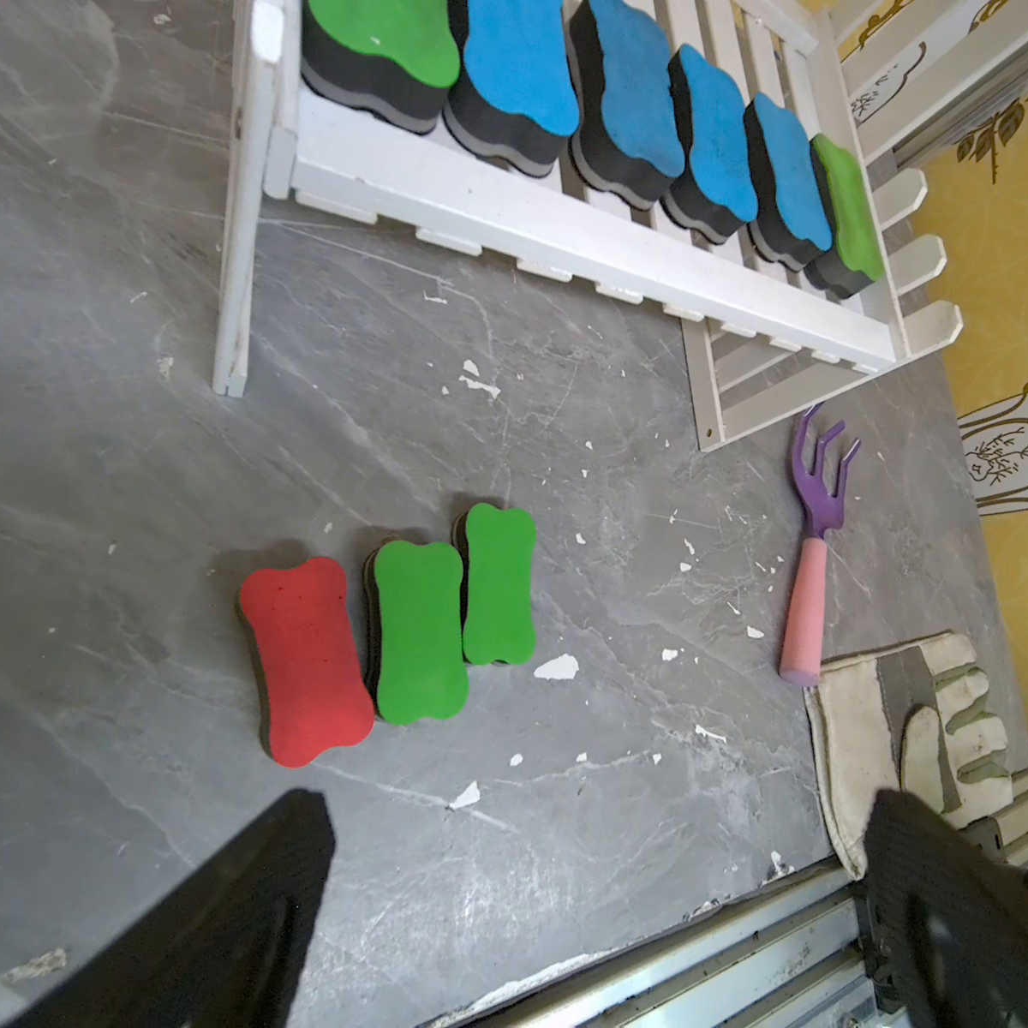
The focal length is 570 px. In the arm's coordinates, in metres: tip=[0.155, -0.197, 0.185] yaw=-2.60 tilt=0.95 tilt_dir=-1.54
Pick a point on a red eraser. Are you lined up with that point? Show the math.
Red eraser: pixel (320, 708)
Spot straight below the gripper: (354, 752)
Offset right in the picture ≈ -0.015 m
Offset up in the picture ≈ 0.015 m
Picture right, in the arm's axes = (cos(yaw), sin(yaw)) = (cos(-2.60), sin(-2.60)) = (-0.857, -0.516)
Picture up, in the arm's axes = (-sin(yaw), cos(yaw)) = (0.516, -0.857)
Move = offset right × picture right + offset up × picture up = -0.015 × (-0.857, -0.516) + 0.015 × (0.516, -0.857) = (0.021, -0.005) m
Goal = tip + move = (0.155, -0.197) + (0.021, -0.005) = (0.176, -0.202) m
Length of the move = √(0.021² + (-0.005)²) = 0.022 m
Lined up (within 0.02 m)? 0.022 ≥ 0.02, so no
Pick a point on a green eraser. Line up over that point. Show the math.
Green eraser: pixel (497, 533)
Spot straight below the gripper: (354, 752)
Offset right in the picture ≈ 0.056 m
Offset up in the picture ≈ 0.091 m
Picture right, in the arm's axes = (cos(yaw), sin(yaw)) = (cos(-2.60), sin(-2.60)) = (-0.857, -0.516)
Picture up, in the arm's axes = (-sin(yaw), cos(yaw)) = (0.516, -0.857)
Move = offset right × picture right + offset up × picture up = 0.056 × (-0.857, -0.516) + 0.091 × (0.516, -0.857) = (-0.001, -0.107) m
Goal = tip + move = (0.155, -0.197) + (-0.001, -0.107) = (0.154, -0.304) m
Length of the move = √((-0.001)² + (-0.107)²) = 0.107 m
Lined up before moving (within 0.02 m)? 0.107 ≥ 0.02, so no
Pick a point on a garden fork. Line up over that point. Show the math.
Garden fork: pixel (822, 505)
Spot straight below the gripper: (354, 752)
Offset right in the picture ≈ 0.338 m
Offset up in the picture ≈ 0.156 m
Picture right, in the arm's axes = (cos(yaw), sin(yaw)) = (cos(-2.60), sin(-2.60)) = (-0.857, -0.516)
Picture up, in the arm's axes = (-sin(yaw), cos(yaw)) = (0.516, -0.857)
Move = offset right × picture right + offset up × picture up = 0.338 × (-0.857, -0.516) + 0.156 × (0.516, -0.857) = (-0.209, -0.308) m
Goal = tip + move = (0.155, -0.197) + (-0.209, -0.308) = (-0.054, -0.505) m
Length of the move = √((-0.209)² + (-0.308)²) = 0.372 m
Lined up before moving (within 0.02 m)? 0.372 ≥ 0.02, so no
